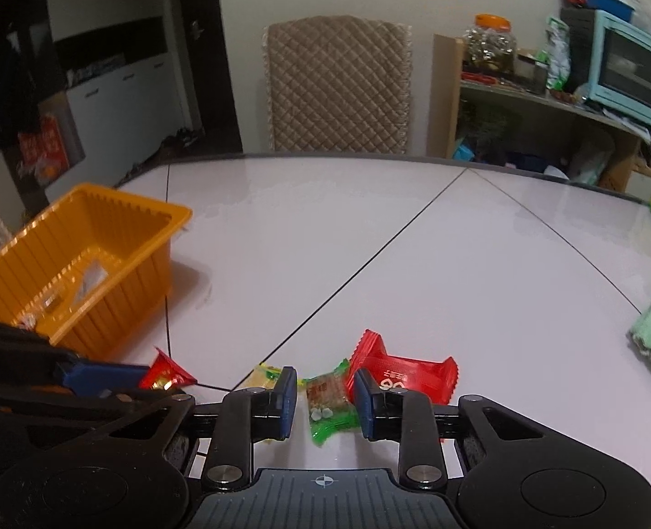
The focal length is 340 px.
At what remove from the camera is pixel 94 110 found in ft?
5.600

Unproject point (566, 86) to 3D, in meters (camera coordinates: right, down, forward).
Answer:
(0.751, -0.582, 0.761)

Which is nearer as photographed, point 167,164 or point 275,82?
point 167,164

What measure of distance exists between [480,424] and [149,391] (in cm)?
14.1

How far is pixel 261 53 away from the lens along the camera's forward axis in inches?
42.02

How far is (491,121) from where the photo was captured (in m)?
1.043

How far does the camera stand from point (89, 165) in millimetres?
1789

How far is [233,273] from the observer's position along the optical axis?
0.918 feet

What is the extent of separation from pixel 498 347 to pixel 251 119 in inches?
51.49

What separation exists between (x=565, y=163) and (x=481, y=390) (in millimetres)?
1206

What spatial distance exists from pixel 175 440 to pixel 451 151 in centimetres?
90.0

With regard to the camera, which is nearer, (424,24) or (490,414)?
(490,414)

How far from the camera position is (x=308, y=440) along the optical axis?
17.0 cm

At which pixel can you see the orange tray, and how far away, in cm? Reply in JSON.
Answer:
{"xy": [111, 280], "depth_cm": 18.1}

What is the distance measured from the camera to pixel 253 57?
1.079 meters

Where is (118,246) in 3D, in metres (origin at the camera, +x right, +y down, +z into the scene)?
(-0.206, -0.022, 0.294)

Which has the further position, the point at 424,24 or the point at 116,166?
the point at 116,166

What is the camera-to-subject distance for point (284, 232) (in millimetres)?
320
